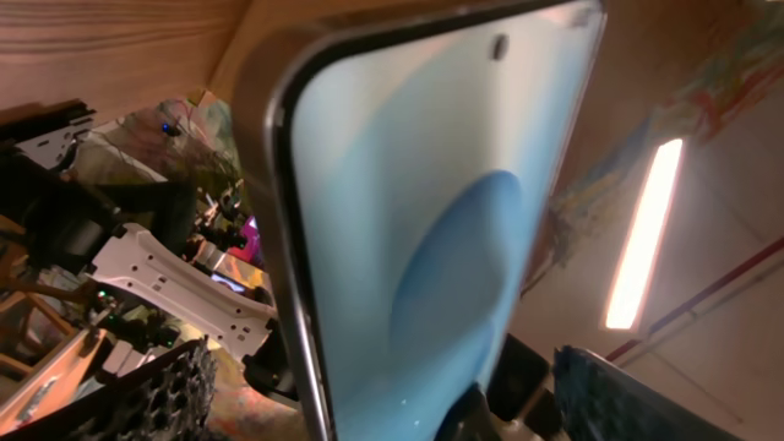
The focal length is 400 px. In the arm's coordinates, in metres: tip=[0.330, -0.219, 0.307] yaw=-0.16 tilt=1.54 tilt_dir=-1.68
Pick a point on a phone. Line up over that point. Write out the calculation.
Phone: at (374, 213)
Where the gripper would land: (388, 362)
Offset right in the image ≈ 0.033 m, after correcting for the viewing angle (in raw pixels, the point is left of the landing spot)
Offset up in the image ≈ 0.012 m
Image right, in the arm's axes = (cos(yaw), sin(yaw)) = (cos(-0.16), sin(-0.16)) = (0.987, -0.159)
Image up, in the arm's axes = (-sin(yaw), cos(yaw)) = (0.159, 0.987)
Move = offset right × image right + offset up × image up = 0.033 × (0.987, -0.159) + 0.012 × (0.159, 0.987) = (0.034, 0.007) m
New position = tip + move = (0.330, -0.219) + (0.034, 0.007) = (0.364, -0.212) m
Length of the move = √(0.034² + 0.007²) = 0.035 m
Already lined up (within 0.02 m)? 0.035 ≥ 0.02, so no
